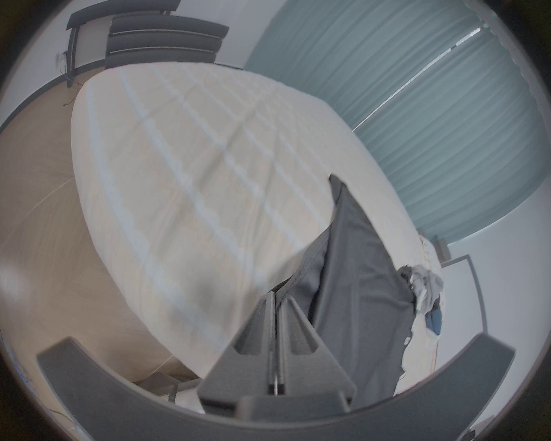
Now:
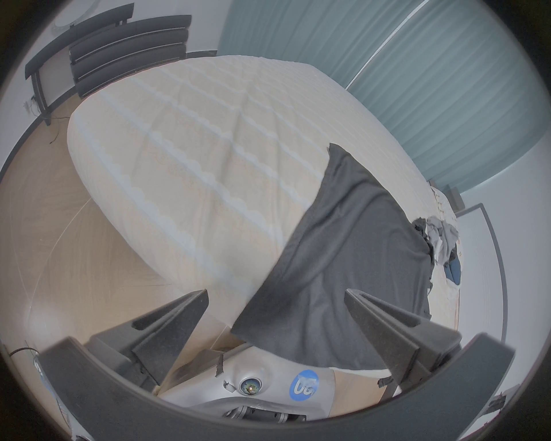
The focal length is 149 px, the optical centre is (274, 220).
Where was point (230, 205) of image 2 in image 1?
[200, 216]
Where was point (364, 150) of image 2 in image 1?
[360, 189]
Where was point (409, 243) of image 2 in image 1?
[394, 290]
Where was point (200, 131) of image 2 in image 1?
[195, 131]
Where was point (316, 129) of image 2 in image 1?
[316, 160]
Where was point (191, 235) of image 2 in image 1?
[147, 238]
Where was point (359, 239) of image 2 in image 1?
[342, 282]
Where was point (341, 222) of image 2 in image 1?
[325, 260]
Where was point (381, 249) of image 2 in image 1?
[364, 295]
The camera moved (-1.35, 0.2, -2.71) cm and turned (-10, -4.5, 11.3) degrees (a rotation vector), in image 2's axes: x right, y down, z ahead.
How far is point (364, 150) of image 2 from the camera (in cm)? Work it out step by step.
In image 1: (360, 189)
Lens distortion: too large to triangulate
Estimated depth ~ 41.8 cm
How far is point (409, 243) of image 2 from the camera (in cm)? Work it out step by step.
In image 1: (394, 290)
Lens distortion: too large to triangulate
Estimated depth ~ 34.1 cm
